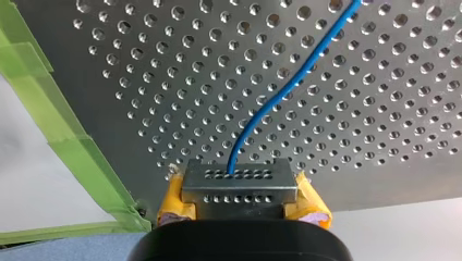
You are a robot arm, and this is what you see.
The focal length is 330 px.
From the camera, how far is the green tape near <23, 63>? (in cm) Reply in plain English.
25.3 centimeters or so.
